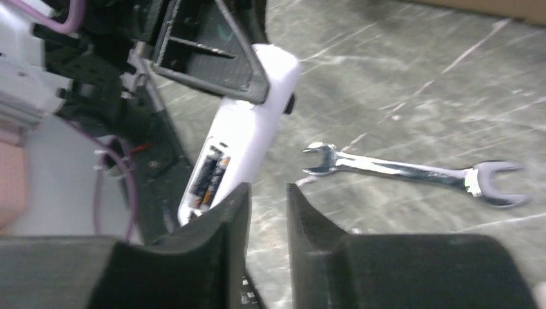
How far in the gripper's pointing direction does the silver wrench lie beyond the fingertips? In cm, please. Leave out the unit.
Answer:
7.7
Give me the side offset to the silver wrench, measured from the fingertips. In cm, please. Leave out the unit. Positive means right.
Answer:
19.9
